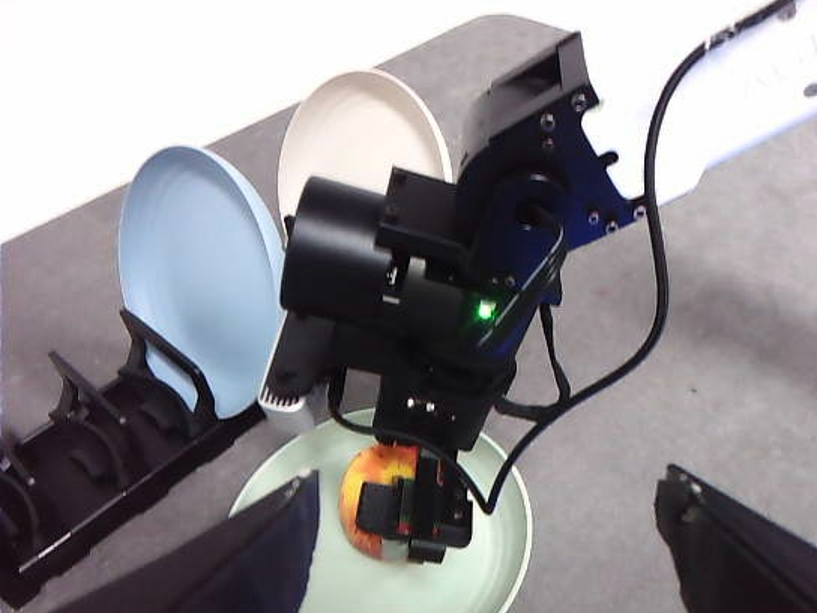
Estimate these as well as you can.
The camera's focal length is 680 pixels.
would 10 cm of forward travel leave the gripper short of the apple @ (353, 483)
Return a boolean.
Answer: True
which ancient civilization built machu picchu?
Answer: the inca built machu picchu in the 15th century.
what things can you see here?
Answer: a robot arm with a cable, an apple, green, blue and cream plates, a black rack, and dark gripper fingers at the bottom edge.
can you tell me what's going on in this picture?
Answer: a black robot arm is reaching down to a piece of fruit on a pale green plate, with more plates and a black rack nearby on a grey surface.
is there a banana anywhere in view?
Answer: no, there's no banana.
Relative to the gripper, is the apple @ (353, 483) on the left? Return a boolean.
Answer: True
